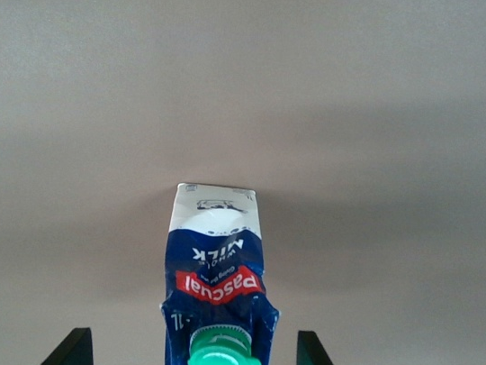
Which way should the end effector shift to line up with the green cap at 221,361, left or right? right
